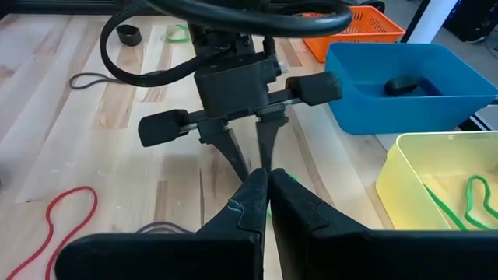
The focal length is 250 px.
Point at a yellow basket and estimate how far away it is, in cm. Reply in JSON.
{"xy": [434, 159], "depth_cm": 27.1}
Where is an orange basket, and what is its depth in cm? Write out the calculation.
Location: (374, 22)
Endpoints: (306, 43), (390, 19)
Apparent size = sqrt((390 - 306)^2 + (43 - 19)^2) = 87 px
Real size: about 15.3 cm
Depth = focal length * real size / apparent size = 250 * 15.3 / 87 = 44.0 cm
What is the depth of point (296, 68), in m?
0.424
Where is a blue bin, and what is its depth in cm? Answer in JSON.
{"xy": [452, 100], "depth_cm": 28.8}
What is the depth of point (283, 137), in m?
0.317
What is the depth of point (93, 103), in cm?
33.4
